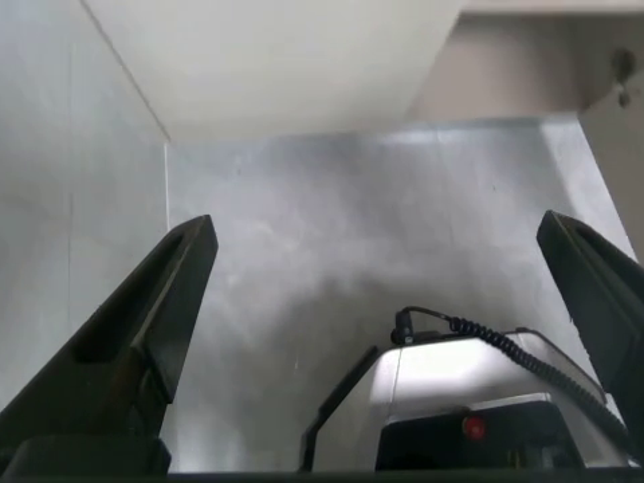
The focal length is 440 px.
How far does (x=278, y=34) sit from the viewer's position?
20.60 inches

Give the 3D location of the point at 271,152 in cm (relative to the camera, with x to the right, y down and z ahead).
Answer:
(-10.2, -18.0, 89.2)

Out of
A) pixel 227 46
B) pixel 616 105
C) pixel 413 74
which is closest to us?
pixel 227 46

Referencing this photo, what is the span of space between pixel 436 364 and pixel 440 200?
411 mm

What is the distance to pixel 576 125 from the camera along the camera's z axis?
3.218 feet

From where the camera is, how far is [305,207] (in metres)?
0.88

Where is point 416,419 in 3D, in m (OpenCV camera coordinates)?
(0.136, 0.258, 0.624)

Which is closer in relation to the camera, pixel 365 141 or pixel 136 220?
pixel 136 220

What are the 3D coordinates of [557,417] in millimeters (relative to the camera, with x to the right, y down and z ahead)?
(338, 254, 603)

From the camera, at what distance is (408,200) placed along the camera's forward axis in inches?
35.71

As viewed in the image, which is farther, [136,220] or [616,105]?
[616,105]

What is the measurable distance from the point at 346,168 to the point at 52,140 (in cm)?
55.8

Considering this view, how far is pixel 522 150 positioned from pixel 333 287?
0.52 metres

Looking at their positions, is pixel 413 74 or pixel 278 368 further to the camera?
pixel 278 368

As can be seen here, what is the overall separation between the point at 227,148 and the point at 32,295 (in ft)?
1.84

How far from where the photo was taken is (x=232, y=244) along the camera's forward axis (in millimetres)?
858

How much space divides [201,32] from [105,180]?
0.22 meters

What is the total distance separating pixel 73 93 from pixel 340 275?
53.6cm

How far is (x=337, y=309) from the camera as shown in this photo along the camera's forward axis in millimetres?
857

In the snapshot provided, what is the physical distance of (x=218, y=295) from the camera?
2.750 ft

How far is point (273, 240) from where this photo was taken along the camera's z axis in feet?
2.84

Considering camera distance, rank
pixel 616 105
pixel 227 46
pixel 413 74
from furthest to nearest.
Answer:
pixel 616 105
pixel 413 74
pixel 227 46

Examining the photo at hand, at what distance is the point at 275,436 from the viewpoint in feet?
2.67
